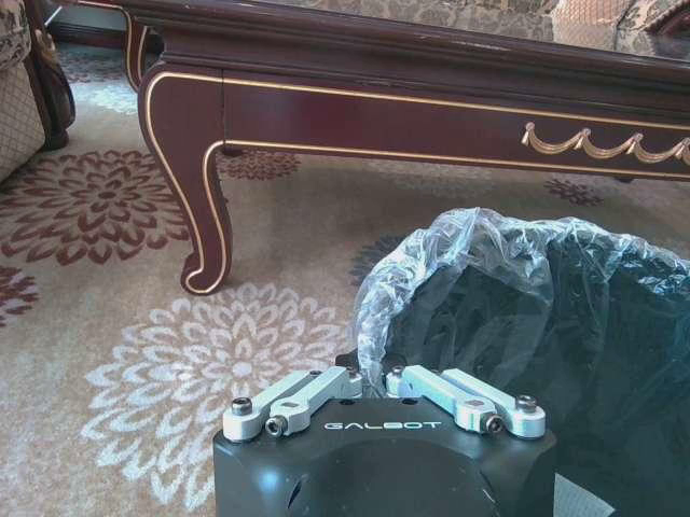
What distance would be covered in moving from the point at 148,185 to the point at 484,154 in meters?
0.856

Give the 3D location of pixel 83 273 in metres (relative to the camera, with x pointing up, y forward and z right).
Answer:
(-0.016, 0.816, -0.511)

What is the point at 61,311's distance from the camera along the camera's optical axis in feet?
2.392

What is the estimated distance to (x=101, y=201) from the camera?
1026 mm

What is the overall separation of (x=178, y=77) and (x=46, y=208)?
0.614m

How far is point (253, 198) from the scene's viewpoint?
1.138 meters

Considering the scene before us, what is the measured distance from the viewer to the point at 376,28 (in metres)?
0.551

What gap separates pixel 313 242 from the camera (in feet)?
3.295

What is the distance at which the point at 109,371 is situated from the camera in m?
0.653

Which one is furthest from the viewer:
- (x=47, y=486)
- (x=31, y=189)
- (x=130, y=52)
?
(x=130, y=52)

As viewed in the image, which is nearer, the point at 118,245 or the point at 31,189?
the point at 118,245

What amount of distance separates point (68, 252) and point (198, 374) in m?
0.430

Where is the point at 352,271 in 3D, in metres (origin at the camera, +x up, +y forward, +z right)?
(-0.016, 0.934, 0.011)

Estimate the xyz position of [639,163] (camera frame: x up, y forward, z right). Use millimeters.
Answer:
(188, 774, 540)

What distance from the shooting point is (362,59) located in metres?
0.596

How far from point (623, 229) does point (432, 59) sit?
1.006 m

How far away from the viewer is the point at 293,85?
0.607 m

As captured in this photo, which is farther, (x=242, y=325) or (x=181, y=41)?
(x=242, y=325)

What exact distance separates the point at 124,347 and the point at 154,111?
0.378 meters

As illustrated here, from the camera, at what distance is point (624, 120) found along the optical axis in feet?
2.352

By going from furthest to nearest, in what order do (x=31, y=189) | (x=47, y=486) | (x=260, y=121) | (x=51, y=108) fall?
(x=51, y=108) > (x=31, y=189) > (x=260, y=121) > (x=47, y=486)

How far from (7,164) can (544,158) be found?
1151 mm
